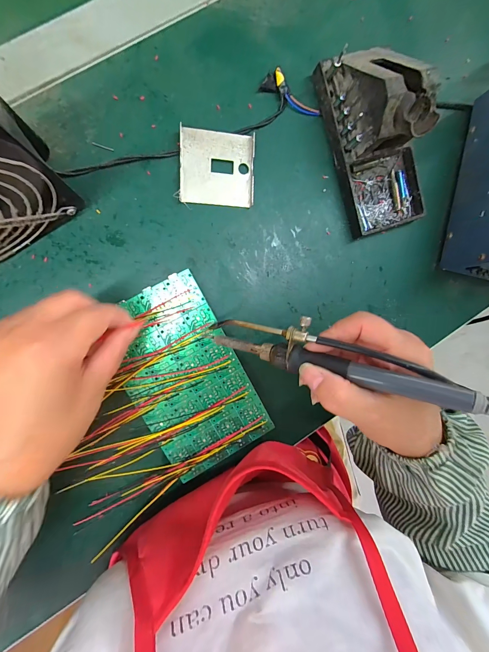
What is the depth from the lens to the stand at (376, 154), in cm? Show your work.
Edges: (367, 49), (411, 221)
True size across the line of sight ≈ 16.3 cm
Size in the image = √((411 − 367)² + (221 − 49)²) = 178 px
Focal length ≈ 280 px
Depth = focal length × true size / size in the image = 280 × 16.3 / 178 = 25.6 cm
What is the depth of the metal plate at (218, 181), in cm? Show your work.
Edges: (216, 131), (216, 205)
True size across the line of sight ≈ 7.0 cm
Size in the image = 205 − 131 = 74 px
Depth = focal length × true size / size in the image = 280 × 7.0 / 74 = 26.5 cm
